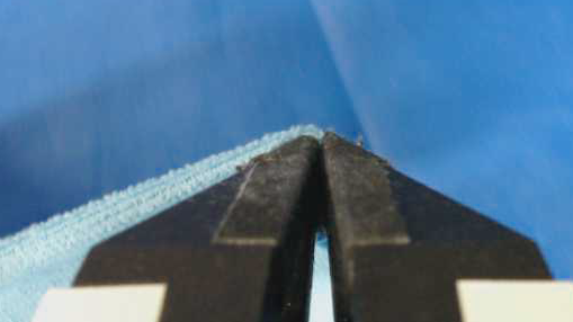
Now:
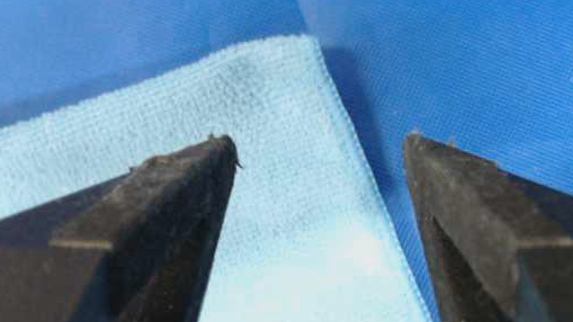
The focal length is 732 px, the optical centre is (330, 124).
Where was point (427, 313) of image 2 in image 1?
hidden
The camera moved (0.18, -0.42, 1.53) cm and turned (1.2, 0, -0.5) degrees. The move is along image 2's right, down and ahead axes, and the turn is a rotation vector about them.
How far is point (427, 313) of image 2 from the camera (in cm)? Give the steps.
In image 1: hidden, so can't triangulate
Depth ≈ 22.2 cm
